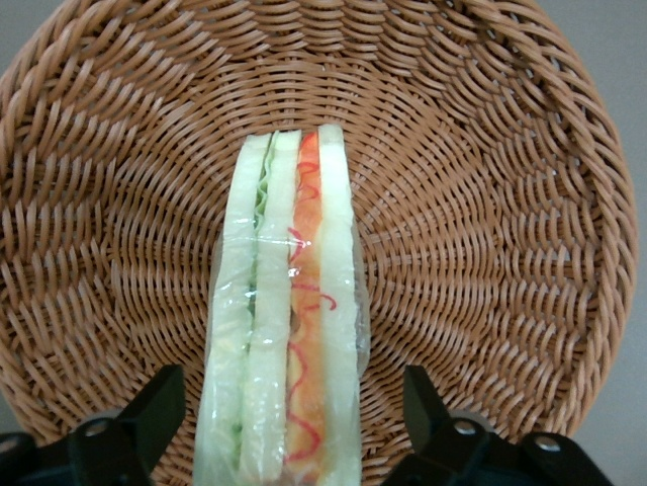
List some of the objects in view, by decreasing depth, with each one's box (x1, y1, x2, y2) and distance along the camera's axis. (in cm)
brown wicker basket: [0, 0, 637, 485], 21.2 cm
wrapped sandwich: [194, 125, 368, 486], 12.6 cm

